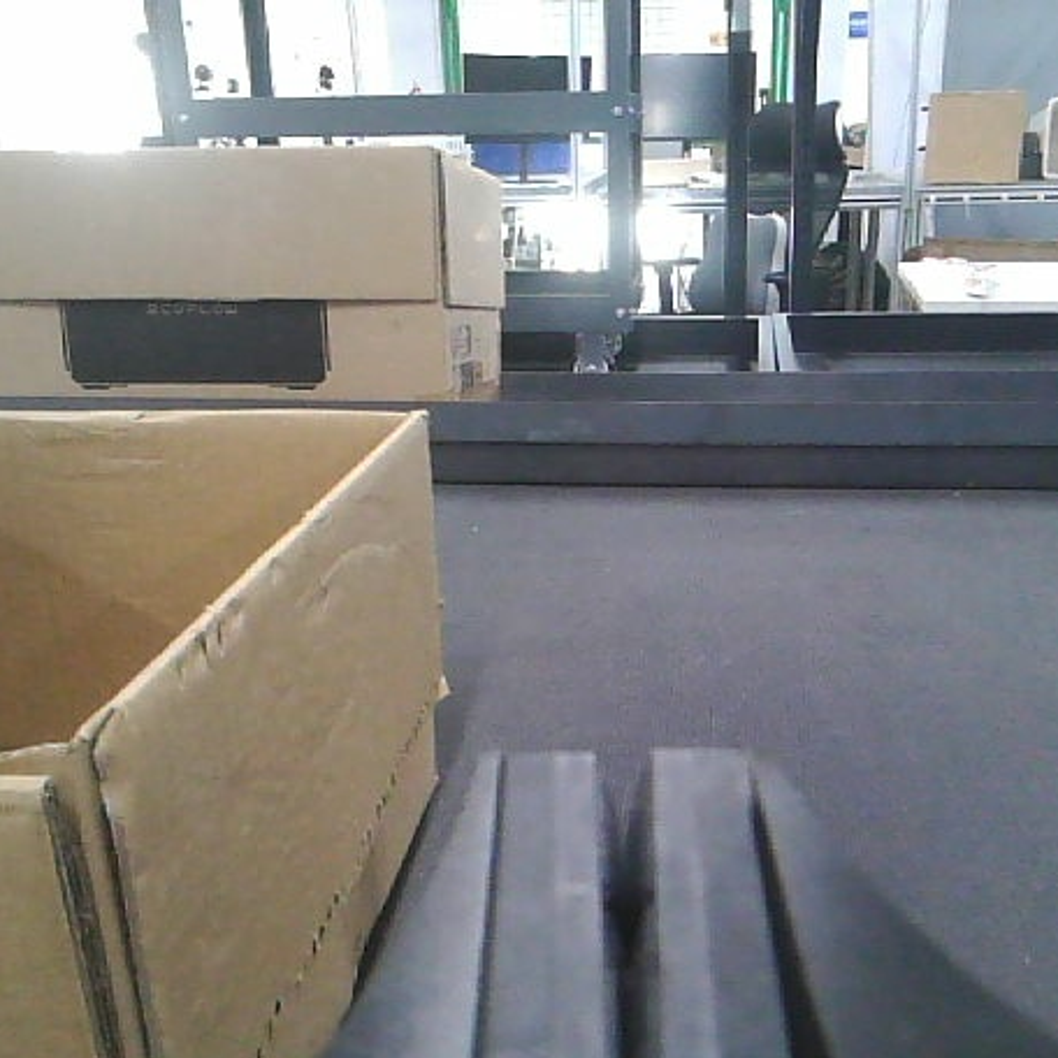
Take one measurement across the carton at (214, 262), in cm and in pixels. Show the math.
Actual span ≈ 22.8 cm
Opposite edges: (214, 149), (214, 395)
Span in the image = 395 − 149 = 246 px
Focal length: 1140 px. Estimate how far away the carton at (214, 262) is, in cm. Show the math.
Distance = focal length × actual span / span in the image = 1140 × 22.8 / 246 = 105.7 cm
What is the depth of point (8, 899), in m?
0.25
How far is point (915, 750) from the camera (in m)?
0.61
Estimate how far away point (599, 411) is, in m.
1.01
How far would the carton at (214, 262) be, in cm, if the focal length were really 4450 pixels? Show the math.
Distance = focal length × actual span / span in the image = 4450 × 22.8 / 246 = 412.4 cm
